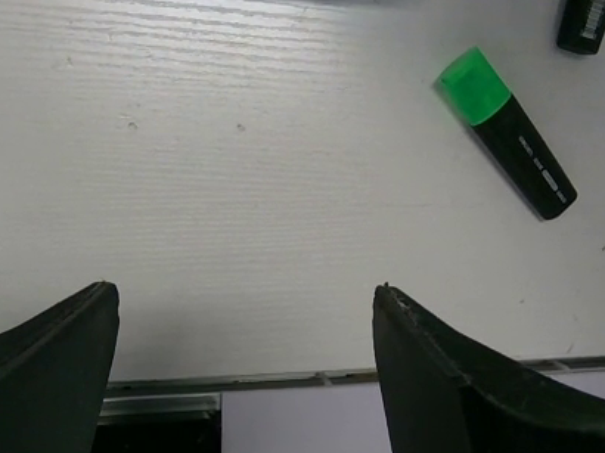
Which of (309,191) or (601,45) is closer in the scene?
(309,191)

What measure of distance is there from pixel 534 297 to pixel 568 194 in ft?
0.208

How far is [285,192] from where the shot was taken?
30.5cm

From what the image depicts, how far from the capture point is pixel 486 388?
8.3 centimetres

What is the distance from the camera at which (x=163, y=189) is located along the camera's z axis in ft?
0.953

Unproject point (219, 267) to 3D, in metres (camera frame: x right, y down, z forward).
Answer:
(-0.044, 0.022, 0.303)

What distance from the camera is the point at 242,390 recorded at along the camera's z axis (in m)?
0.313

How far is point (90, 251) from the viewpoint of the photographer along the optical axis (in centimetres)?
28.6

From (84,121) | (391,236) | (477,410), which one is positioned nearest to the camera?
(477,410)

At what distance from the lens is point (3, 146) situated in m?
0.270

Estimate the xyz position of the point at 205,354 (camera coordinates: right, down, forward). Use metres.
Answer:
(-0.052, 0.069, 0.307)

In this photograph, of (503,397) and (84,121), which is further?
(84,121)

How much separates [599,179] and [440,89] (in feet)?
0.373

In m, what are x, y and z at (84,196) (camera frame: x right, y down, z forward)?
(-0.108, -0.015, 0.282)

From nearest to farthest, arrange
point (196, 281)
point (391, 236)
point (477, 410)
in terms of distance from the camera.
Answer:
point (477, 410) → point (196, 281) → point (391, 236)

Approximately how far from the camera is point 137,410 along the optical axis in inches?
11.86

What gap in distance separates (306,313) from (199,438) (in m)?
0.089

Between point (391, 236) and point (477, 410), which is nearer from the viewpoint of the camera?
point (477, 410)

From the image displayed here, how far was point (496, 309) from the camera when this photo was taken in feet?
1.129

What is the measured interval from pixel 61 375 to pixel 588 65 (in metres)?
0.331

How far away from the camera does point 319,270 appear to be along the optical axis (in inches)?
12.43

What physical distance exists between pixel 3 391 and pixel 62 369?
0.95 inches

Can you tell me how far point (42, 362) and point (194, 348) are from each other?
21.2cm
